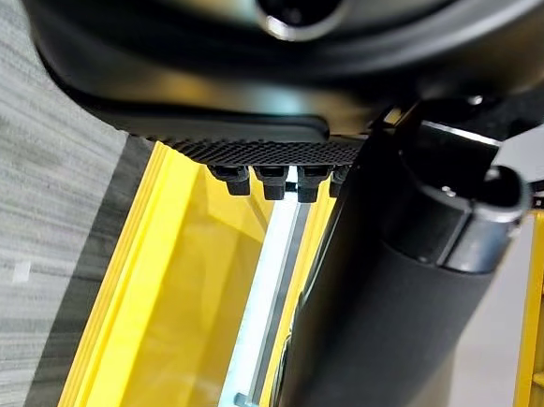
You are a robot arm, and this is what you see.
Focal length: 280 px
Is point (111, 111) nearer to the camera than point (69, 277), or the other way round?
point (111, 111)

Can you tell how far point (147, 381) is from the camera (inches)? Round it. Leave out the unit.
25

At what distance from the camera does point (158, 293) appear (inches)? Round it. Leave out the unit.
25

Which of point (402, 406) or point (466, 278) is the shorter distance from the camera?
point (466, 278)

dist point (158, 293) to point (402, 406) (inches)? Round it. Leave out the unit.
25

